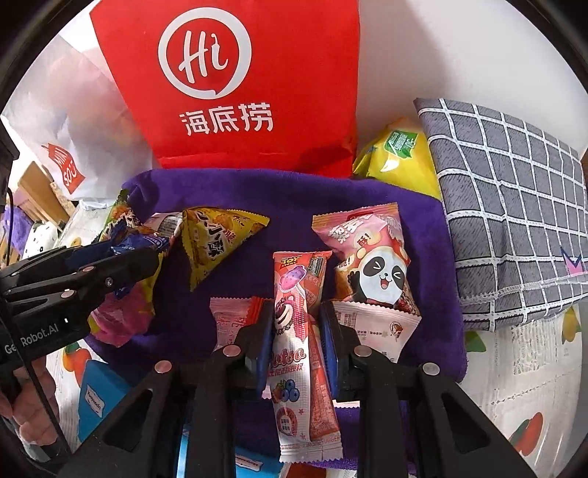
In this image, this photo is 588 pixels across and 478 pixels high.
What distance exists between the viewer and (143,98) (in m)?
0.140

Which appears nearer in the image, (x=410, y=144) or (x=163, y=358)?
(x=163, y=358)

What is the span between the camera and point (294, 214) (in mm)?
206

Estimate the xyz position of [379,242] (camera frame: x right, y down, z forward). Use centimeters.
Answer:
(4.9, -0.5, 13.2)

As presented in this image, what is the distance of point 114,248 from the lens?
0.397ft

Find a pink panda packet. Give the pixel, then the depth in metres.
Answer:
(371, 257), 0.128 metres

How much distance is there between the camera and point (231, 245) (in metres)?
0.177

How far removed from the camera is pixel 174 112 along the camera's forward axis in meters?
0.158

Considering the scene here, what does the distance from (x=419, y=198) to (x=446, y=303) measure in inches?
3.57

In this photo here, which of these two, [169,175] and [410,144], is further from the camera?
[169,175]

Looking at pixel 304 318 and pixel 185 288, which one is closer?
pixel 304 318

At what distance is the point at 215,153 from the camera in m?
0.199

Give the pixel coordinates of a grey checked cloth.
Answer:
(515, 205)

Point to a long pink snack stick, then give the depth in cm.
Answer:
(297,331), 9.1 cm

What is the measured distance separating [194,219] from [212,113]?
96 mm

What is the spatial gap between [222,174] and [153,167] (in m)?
0.126

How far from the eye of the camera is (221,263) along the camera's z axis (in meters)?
0.187

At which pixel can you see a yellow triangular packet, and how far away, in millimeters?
(213,239), 160 millimeters

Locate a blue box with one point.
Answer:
[96,396]

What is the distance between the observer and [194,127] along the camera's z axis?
17.2cm

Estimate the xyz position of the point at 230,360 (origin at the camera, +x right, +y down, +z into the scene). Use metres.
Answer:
(-0.024, 0.039, 0.071)

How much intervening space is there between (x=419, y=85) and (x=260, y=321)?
0.287m
